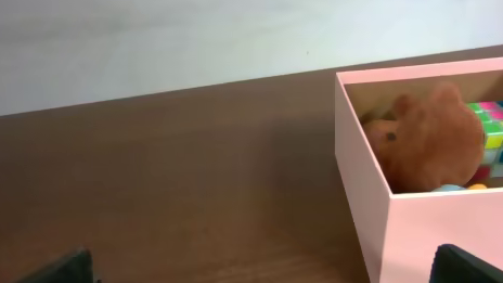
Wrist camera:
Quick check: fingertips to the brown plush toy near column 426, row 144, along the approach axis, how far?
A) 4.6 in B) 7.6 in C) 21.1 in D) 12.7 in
B)
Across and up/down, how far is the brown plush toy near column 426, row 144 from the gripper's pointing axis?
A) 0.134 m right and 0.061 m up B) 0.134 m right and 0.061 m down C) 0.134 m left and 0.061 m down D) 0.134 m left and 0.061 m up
B)
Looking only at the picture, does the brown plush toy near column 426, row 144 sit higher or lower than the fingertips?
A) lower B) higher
B)
